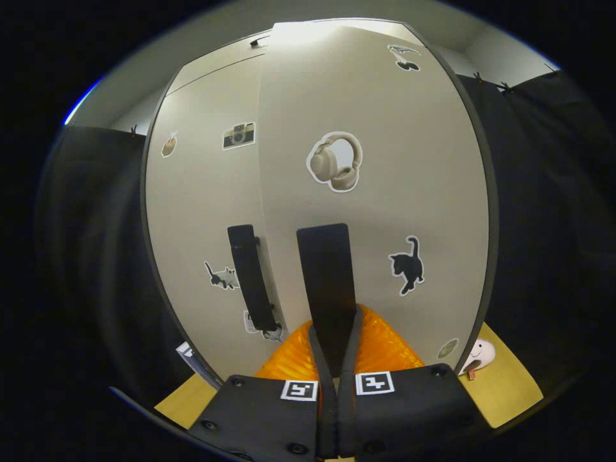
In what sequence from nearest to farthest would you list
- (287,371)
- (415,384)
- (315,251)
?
(415,384)
(287,371)
(315,251)

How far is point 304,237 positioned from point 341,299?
0.05 meters

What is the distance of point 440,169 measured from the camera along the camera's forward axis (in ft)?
0.43

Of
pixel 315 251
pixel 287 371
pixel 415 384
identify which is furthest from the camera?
pixel 315 251

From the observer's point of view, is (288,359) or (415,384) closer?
(415,384)

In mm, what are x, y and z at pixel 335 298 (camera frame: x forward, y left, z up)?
(111, -15, -44)

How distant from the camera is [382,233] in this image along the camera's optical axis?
135 millimetres

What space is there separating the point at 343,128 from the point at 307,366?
15.4cm

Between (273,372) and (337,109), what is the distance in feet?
0.57

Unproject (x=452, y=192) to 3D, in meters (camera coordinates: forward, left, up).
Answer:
(0.132, -0.114, 0.036)

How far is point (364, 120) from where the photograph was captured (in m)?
0.12

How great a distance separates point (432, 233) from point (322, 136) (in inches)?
4.44

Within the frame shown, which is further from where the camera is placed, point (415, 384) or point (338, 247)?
point (338, 247)

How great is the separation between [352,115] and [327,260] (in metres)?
0.11

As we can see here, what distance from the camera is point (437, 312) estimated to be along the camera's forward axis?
145 mm

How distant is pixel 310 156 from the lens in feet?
0.39

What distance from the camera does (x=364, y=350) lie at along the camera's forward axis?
79 mm

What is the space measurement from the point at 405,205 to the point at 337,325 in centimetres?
10.2

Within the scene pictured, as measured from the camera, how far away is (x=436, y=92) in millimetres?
118

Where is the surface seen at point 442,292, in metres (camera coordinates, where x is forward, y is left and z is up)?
(0.143, -0.115, -0.062)

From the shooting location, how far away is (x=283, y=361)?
7.7 cm

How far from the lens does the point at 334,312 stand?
4.35 inches

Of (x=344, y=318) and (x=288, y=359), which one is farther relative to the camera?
(x=344, y=318)
